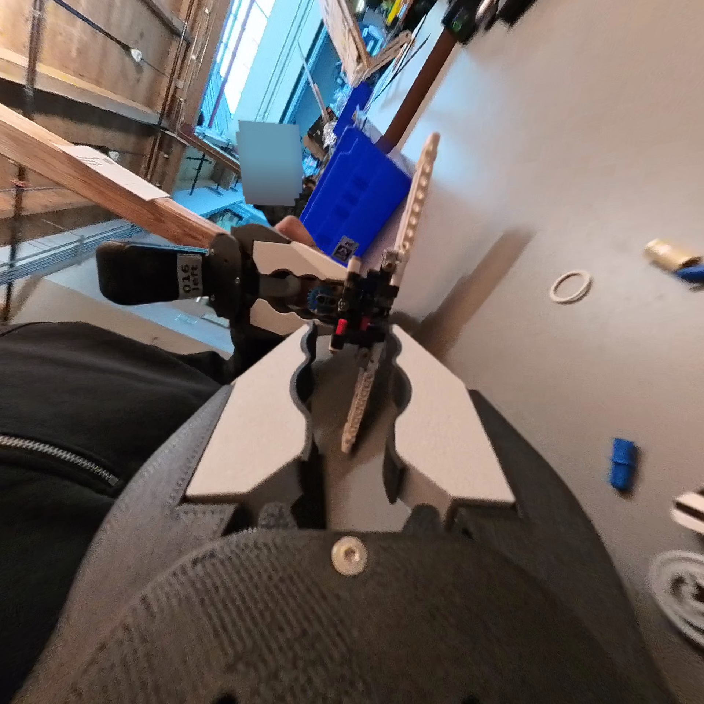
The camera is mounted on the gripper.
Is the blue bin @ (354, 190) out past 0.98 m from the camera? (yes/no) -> No
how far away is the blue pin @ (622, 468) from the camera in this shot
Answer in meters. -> 0.093 m
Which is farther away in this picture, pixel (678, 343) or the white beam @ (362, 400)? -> The white beam @ (362, 400)
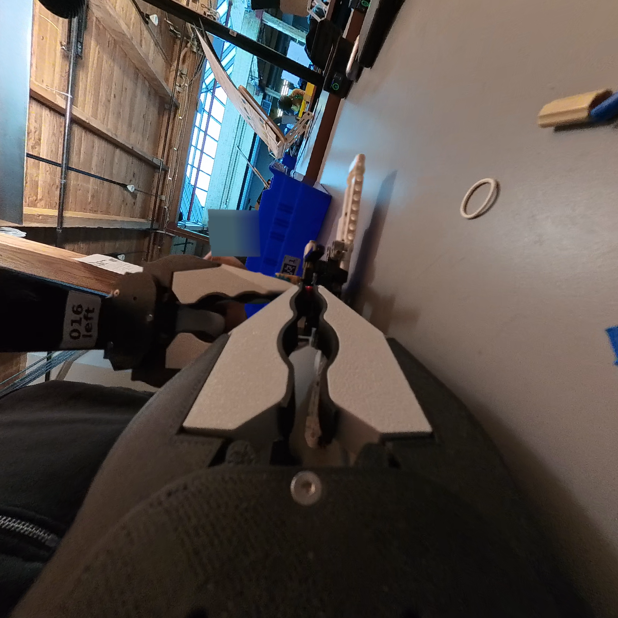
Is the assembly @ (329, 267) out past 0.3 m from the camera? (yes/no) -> No
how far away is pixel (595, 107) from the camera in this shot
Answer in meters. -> 0.072 m
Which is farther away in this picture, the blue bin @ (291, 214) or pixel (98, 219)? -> Pixel (98, 219)
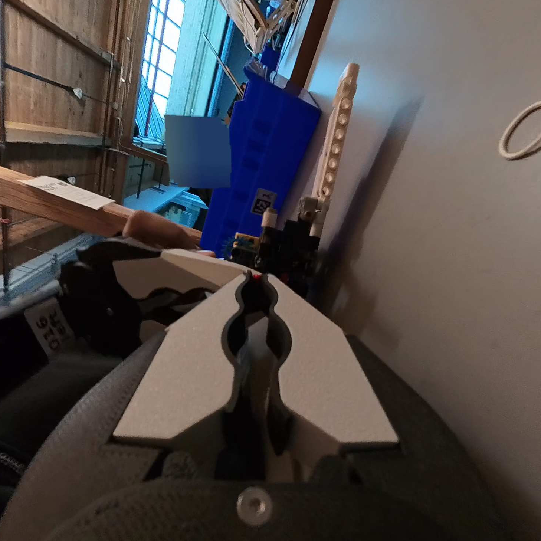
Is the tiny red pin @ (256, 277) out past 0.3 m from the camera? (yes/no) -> No
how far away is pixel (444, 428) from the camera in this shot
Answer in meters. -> 0.065 m
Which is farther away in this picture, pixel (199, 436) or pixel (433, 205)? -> Pixel (433, 205)
